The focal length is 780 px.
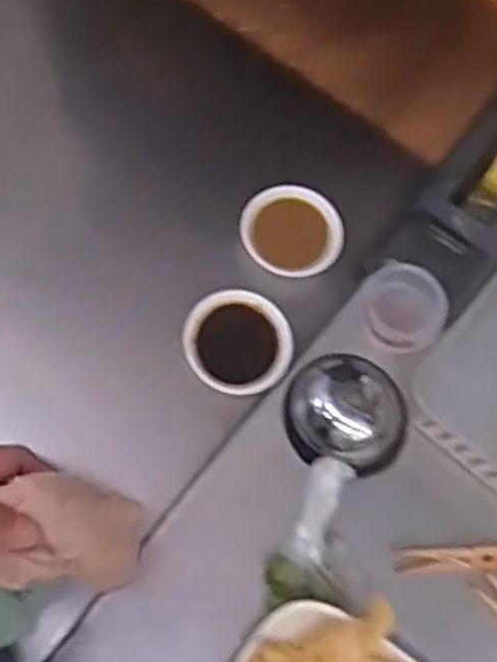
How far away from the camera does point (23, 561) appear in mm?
424

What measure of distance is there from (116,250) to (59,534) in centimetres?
61.0

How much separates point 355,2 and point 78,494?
0.519 metres

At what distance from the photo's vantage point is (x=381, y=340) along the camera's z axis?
58.8cm

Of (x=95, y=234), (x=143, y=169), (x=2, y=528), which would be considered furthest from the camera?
(x=95, y=234)

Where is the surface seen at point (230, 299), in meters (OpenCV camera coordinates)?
(-0.014, -0.024, 0.581)

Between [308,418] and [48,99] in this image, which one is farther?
[48,99]

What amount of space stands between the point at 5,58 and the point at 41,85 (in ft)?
0.151

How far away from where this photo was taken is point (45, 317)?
1.046 m

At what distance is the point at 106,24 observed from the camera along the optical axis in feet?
2.347

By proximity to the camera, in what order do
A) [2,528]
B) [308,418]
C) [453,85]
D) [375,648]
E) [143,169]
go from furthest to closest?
[143,169], [453,85], [308,418], [375,648], [2,528]

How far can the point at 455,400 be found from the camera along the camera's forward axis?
0.605m

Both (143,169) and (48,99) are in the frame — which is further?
(143,169)

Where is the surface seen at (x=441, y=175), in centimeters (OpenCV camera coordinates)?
(13.8, -11.3, 57.5)

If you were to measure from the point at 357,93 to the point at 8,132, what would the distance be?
1.318 feet

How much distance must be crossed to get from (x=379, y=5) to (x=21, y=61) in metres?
0.364

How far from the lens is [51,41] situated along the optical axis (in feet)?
2.413

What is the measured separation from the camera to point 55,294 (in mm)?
1031

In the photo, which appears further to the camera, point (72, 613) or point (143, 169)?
point (143, 169)

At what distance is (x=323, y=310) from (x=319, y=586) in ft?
0.639

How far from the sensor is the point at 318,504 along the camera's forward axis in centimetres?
50.9

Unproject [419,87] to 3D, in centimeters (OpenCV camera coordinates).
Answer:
(15.0, -21.3, 68.1)

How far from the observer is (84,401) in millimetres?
1107
